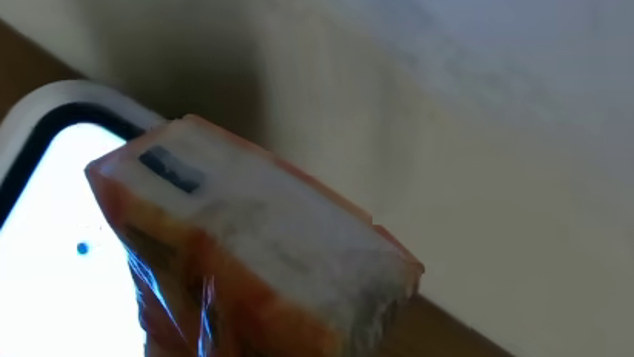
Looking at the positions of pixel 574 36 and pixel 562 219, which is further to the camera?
pixel 562 219

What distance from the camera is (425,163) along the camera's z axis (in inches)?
9.37

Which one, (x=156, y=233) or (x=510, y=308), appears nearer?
(x=156, y=233)

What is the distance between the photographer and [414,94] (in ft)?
0.68

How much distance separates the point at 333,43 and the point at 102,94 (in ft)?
0.29

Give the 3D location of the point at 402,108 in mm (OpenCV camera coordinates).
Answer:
(35, -29, 214)

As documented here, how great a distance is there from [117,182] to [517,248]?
245mm

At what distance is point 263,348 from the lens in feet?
0.22

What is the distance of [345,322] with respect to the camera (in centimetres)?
6.9

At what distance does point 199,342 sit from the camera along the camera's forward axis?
0.258ft

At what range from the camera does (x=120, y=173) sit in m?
0.08

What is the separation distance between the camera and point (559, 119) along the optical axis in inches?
7.93

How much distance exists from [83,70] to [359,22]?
141mm

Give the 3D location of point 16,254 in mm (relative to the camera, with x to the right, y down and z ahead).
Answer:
(-85, 21, 133)

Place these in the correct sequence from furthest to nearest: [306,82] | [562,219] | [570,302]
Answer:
[570,302], [562,219], [306,82]

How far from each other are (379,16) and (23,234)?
0.14 metres

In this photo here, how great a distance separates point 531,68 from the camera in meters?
0.19

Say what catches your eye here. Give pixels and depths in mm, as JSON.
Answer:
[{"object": "scanner", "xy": [13, 299], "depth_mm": 132}, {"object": "orange-and-white packet", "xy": [242, 283], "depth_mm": 70}, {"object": "pale wall", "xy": [551, 83], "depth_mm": 190}]
